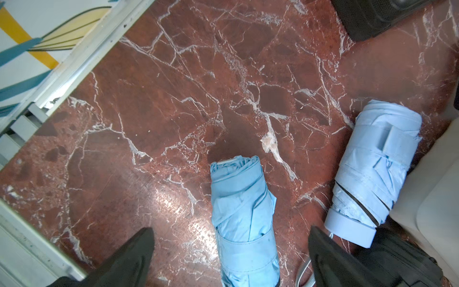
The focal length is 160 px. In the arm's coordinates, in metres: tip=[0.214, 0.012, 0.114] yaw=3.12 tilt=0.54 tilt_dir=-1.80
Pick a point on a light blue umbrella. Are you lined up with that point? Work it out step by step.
Light blue umbrella: pixel (243, 200)
Where the gripper would land: (221, 202)
Error right in the image ≈ 0.020 m
Error up in the image ≈ 0.003 m
Image right, in the arm's axes = (cos(yaw), sin(yaw)) = (cos(3.12), sin(3.12)) = (-1.000, 0.022)
Image up, in the arm's axes = (-sin(yaw), cos(yaw)) = (-0.022, -1.000)
Move = error right * image right + error up * image up = 0.020 * (-1.000, 0.022) + 0.003 * (-0.022, -1.000) = (-0.020, -0.003) m
New position = tip + move = (0.214, 0.012) + (-0.020, -0.003) = (0.194, 0.009) m
Distance to move = sqrt((-0.020)^2 + (-0.003)^2) = 0.02022 m
Lined up (within 0.02 m)? 0.02022 >= 0.02, so no
